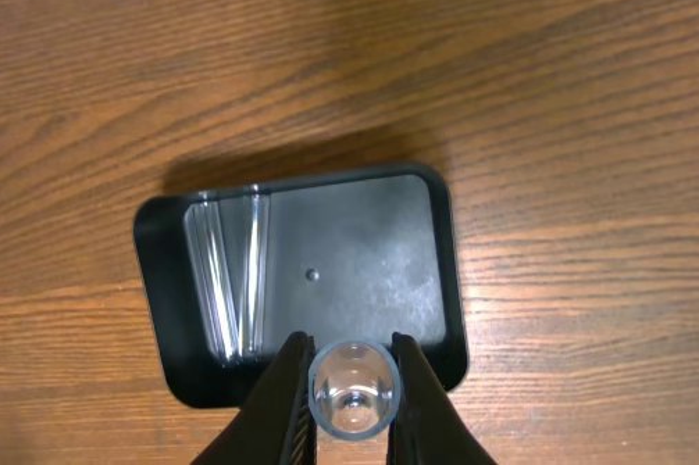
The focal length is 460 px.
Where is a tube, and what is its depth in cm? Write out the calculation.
Pixel: (355, 396)
Edges: (355, 342), (355, 440)
Size in the image = 440 - 342 = 98 px
True size: about 1.7 cm
Depth = focal length * true size / size in the image = 460 * 1.7 / 98 = 8.0 cm
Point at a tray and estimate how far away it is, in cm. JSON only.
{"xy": [368, 243], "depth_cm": 28.7}
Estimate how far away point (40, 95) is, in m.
0.311
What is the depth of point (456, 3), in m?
0.263
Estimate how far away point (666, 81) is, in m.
0.252
